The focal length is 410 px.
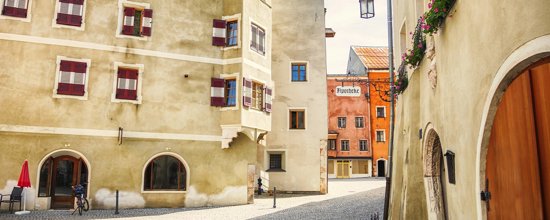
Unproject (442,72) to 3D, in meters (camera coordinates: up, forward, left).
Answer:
(0.65, 7.24, -2.95)

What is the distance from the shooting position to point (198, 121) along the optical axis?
18.5 m

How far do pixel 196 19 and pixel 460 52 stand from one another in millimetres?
15015

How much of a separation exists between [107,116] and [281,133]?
11578 millimetres

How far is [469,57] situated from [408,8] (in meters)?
5.77

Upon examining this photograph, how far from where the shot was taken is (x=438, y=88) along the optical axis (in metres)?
7.71

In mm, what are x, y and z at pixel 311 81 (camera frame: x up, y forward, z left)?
(1811, 26200, -2327)

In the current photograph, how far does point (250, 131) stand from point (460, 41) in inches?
536

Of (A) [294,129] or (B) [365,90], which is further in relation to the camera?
(B) [365,90]

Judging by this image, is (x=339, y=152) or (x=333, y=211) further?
(x=339, y=152)

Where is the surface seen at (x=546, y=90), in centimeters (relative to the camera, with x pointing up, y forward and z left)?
(22, 469, -307)

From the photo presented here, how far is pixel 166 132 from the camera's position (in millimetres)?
17932

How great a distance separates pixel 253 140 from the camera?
19.6 m

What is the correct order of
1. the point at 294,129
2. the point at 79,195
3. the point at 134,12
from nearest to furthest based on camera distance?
the point at 79,195 → the point at 134,12 → the point at 294,129

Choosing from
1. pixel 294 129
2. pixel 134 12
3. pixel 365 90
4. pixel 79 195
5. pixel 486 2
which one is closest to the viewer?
pixel 486 2

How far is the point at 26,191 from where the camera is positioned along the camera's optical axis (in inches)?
615

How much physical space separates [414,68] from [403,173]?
2.78 meters

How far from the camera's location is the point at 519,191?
514cm

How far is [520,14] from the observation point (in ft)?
13.5

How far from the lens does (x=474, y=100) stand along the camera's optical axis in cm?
549

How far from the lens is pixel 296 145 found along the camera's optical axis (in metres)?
25.6

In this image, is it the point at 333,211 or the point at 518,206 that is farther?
the point at 333,211

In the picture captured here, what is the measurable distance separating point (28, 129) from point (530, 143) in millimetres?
16876
